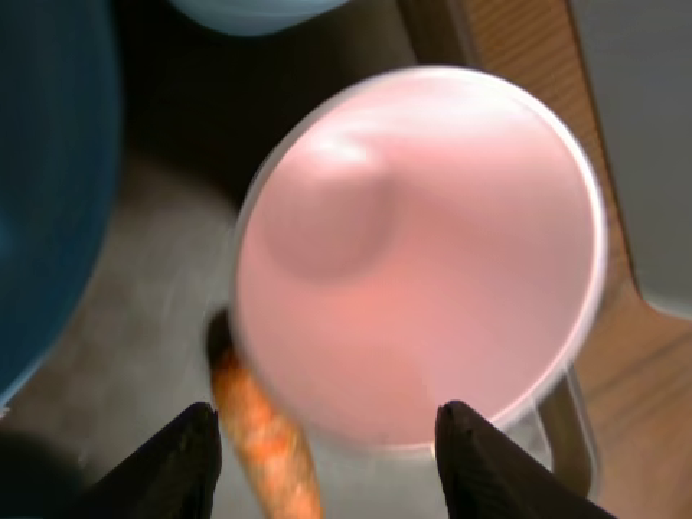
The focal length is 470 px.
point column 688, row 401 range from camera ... 0.252m
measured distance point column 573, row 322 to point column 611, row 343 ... 0.151m
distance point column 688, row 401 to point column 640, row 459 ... 0.039m
